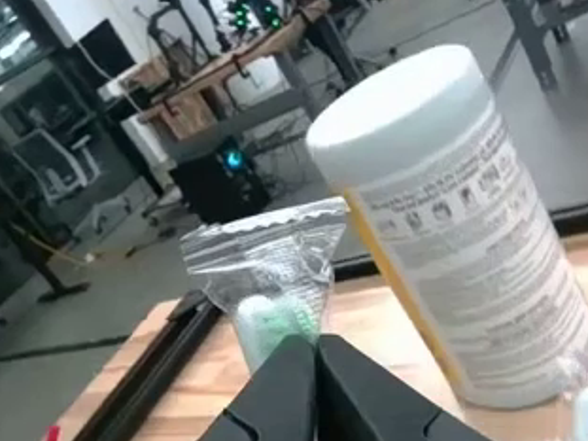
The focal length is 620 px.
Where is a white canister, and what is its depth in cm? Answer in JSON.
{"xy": [409, 142], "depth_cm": 32.0}
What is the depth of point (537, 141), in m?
2.573
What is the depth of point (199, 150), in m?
3.683
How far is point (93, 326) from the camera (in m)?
3.686
